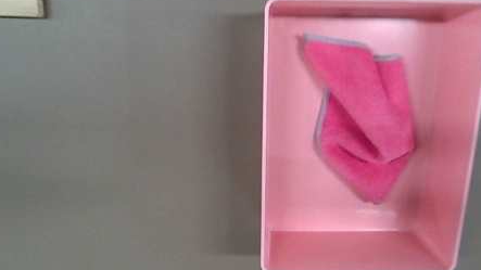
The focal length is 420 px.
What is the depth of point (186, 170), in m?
0.580
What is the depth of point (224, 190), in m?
0.589
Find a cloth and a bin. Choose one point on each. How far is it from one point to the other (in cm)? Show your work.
Cloth: at (364, 118), depth ≈ 52.7 cm
Bin: at (283, 114), depth ≈ 56.1 cm
Offset across the image ≈ 9.9 cm
Depth offset = 56.1 − 52.7 = 3.4 cm
Distance = √(offset across the image² + depth offset²) = √(9.9² + 3.4²) = 10.5 cm
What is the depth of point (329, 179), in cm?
58.9
